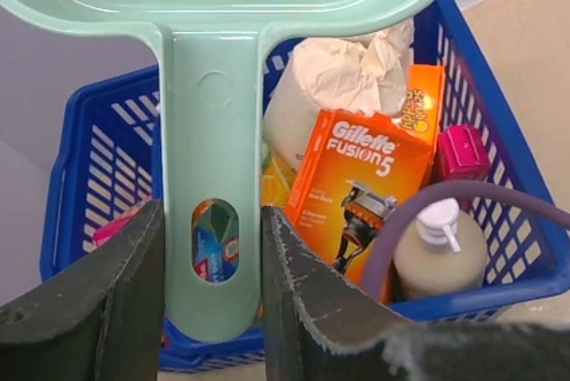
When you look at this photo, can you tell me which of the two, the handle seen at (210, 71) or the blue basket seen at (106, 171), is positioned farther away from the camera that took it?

the blue basket

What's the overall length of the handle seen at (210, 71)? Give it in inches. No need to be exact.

3 in

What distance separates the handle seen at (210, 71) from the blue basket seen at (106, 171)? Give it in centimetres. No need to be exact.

44 cm

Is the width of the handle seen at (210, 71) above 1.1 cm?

yep

